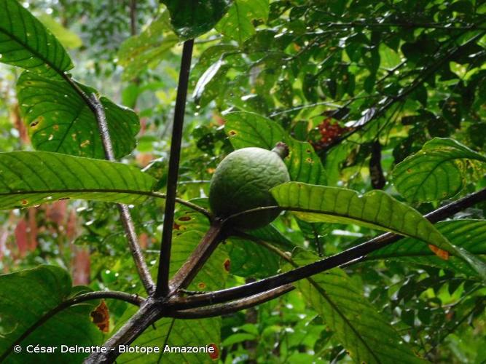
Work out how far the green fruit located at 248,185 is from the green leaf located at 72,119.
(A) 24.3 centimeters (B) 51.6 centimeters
(A)
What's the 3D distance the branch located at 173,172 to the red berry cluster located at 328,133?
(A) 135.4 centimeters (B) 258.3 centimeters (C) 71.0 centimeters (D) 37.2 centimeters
(D)
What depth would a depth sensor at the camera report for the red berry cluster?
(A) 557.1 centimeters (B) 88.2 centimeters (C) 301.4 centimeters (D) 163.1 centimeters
(B)
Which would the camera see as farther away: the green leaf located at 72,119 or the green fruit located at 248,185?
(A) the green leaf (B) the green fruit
(A)
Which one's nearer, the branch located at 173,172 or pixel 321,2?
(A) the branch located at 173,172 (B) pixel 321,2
(A)
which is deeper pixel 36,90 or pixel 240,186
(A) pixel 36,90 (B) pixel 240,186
(A)
